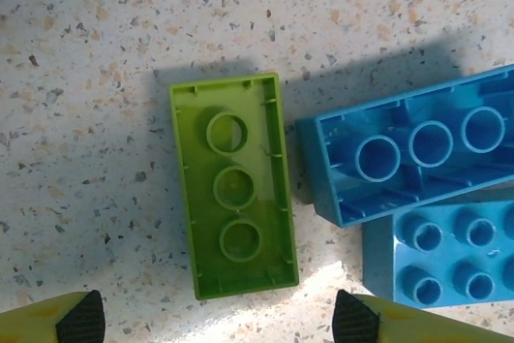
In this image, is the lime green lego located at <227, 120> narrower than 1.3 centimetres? nope
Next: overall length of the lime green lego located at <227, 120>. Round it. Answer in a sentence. The estimate for the length of the lime green lego located at <227, 120> is 6 centimetres.
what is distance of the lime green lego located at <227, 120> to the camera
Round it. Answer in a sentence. Seen from the camera, the lime green lego located at <227, 120> lies at a depth of 11 centimetres.
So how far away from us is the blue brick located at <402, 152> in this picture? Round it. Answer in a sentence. Looking through the camera, the blue brick located at <402, 152> is about 11 centimetres away.
